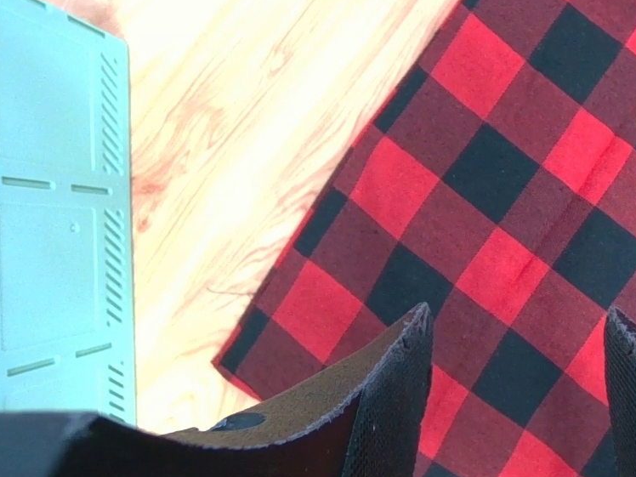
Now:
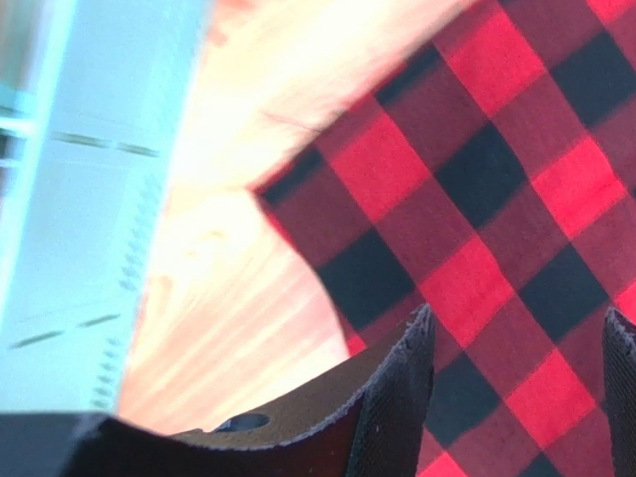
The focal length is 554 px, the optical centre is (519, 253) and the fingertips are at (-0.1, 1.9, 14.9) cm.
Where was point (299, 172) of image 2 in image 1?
[246, 330]
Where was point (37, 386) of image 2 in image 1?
out of view
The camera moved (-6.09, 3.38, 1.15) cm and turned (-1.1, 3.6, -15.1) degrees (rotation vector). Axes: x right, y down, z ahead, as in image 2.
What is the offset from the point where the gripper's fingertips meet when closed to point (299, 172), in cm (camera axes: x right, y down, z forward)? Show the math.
In image 1: (246, 330)
Lens distortion: small
Without the rotation = (246, 330) rotated by (1.1, -3.6, 15.1) degrees = (192, 241)
Parallax in x = 192 - 299 = -107 px
Pixels from centre = 192 - 519 = -327 px
Depth = (focal length * move right - pixels from centre * move ahead) / parallax = (554 * (-6.09) - (-327) * 1.15) / (-107) = (-3373.86 - (-376.05)) / (-107) = -2997.81 / (-107) = 28.0 cm
Right of the camera = (x - centre x) * depth / focal length = (299 - 519) * 28.0 / 554 = -11.1 cm
Down from the camera = (y - centre y) * depth / focal length = (172 - 253) * 28.0 / 554 = -4.1 cm
Offset = (right, down, depth) - fingertips = (-11.1, -4.1, 28.0) - (-0.1, 1.9, 14.9) = (-11.0, -6.0, 13.1) cm
Is that point where the fingertips would close? no
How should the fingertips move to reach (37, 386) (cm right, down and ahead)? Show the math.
In image 1: out of view, so can't triangulate
Depth ≈ 22.1 cm
Right of the camera ≈ -19.5 cm
Down from the camera ≈ 5.4 cm
Offset = (right, down, depth) - fingertips = (-19.5, 5.4, 22.1) - (-0.1, 1.9, 14.9) = (-19.4, 3.5, 7.2) cm
Is that point where the fingertips would close? no
